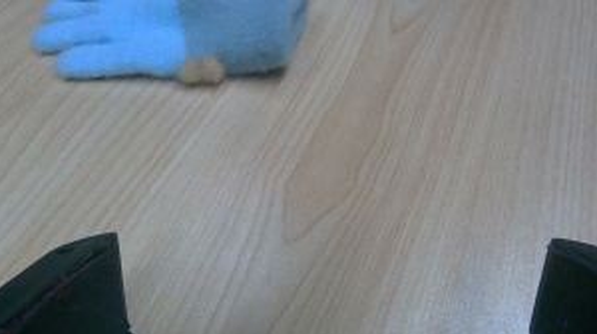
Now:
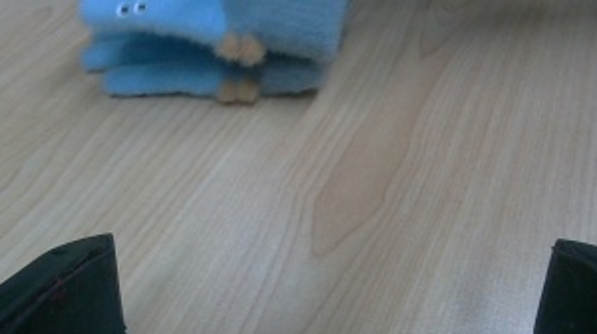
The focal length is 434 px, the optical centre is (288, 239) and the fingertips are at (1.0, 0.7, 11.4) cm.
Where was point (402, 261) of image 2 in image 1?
[377, 243]
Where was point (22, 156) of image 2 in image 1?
out of view
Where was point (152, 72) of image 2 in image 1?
[111, 53]
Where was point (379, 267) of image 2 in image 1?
[353, 250]
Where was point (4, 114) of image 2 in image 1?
out of view
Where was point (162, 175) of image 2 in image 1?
[123, 162]
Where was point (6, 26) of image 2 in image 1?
out of view
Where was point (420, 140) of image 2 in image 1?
[393, 118]
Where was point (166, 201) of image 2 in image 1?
[128, 189]
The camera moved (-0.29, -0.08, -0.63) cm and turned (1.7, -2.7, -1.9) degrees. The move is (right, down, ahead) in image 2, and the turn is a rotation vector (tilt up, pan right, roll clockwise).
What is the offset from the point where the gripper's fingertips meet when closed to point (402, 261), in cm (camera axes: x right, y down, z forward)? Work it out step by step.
In image 1: (377, 243)
Lens distortion: small
Corrected for the turn = (377, 243) rotated by (-1.7, 2.7, 1.9) degrees = (398, 259)
Shift in x = 398 − 402 = -4 px, too small to triangulate
Depth by eye ≈ 14.2 cm
Right of the camera = (x − centre x) × depth / focal length = (402 − 288) × 14.2 / 434 = 3.7 cm
Down from the camera = (y − centre y) × depth / focal length = (261 − 239) × 14.2 / 434 = 0.7 cm
Offset = (right, down, depth) − fingertips = (3.7, 0.7, 14.2) − (1.0, 0.7, 11.4) = (2.7, 0.0, 2.8) cm
Would closing now pinch that exact spot? no
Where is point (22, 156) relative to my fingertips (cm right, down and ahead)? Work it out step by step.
In image 1: out of view, so can't triangulate
Depth by eye ≈ 18.3 cm
Right of the camera = (x − centre x) × depth / focal length = (22 − 288) × 18.3 / 434 = -11.2 cm
Down from the camera = (y − centre y) × depth / focal length = (156 − 239) × 18.3 / 434 = -3.5 cm
Offset = (right, down, depth) − fingertips = (-11.2, -3.5, 18.3) − (1.0, 0.7, 11.4) = (-12.2, -4.2, 6.9) cm
Would closing now pinch that exact spot? no
